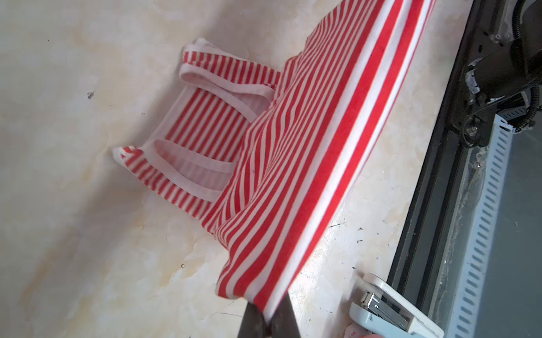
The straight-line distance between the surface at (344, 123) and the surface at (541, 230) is 0.49m.
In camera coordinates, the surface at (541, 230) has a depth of 0.37m.
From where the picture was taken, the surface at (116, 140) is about 0.27m away.
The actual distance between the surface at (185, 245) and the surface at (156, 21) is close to 0.27m.
